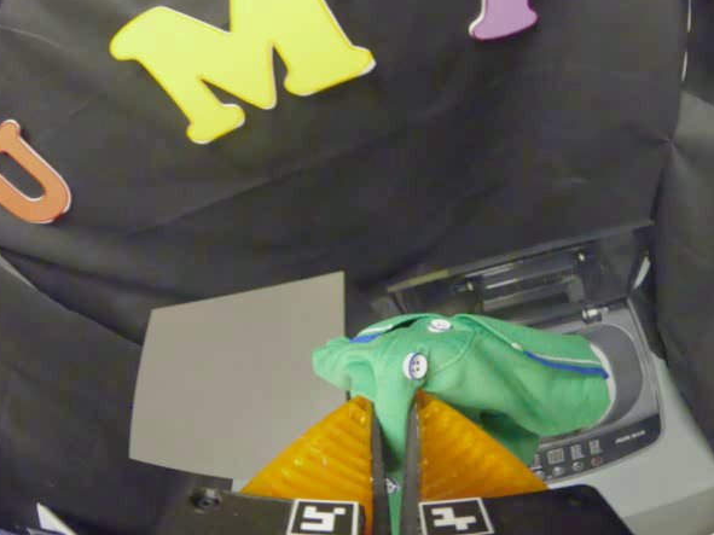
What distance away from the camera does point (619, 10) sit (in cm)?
38.2

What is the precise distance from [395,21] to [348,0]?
0.08 meters

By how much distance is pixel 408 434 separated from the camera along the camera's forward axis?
0.11m

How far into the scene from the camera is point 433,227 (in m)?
0.99

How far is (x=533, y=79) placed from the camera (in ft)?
1.98

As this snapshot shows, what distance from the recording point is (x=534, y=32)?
0.50 metres

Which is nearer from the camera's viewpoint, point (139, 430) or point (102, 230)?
point (139, 430)

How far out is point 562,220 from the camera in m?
0.95

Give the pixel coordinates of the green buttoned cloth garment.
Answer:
(498, 374)

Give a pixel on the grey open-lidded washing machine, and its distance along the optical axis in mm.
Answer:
(625, 405), 468 mm

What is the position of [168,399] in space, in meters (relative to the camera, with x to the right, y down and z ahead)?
(-0.269, 0.215, 0.472)

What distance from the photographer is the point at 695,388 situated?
739 mm

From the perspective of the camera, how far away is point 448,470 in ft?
0.30

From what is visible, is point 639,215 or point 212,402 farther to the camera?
point 639,215

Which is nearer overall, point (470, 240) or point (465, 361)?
point (465, 361)

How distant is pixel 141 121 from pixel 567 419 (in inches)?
29.35

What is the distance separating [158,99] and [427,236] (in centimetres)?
75.4

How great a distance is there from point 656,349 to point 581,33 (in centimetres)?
110.6

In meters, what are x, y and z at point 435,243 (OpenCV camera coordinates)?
(0.219, -0.077, 1.072)
